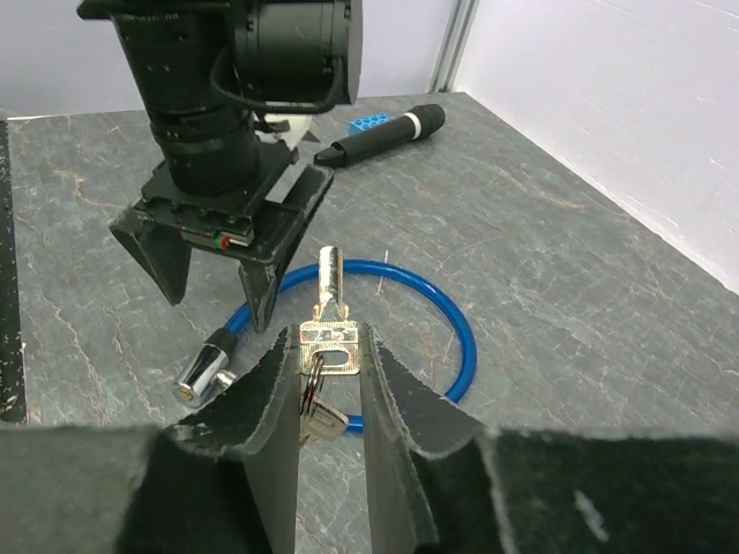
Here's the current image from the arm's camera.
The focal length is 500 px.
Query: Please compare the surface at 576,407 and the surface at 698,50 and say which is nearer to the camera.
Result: The surface at 576,407.
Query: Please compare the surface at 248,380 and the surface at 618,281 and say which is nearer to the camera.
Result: The surface at 248,380.
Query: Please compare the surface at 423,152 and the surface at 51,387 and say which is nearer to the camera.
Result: The surface at 51,387.
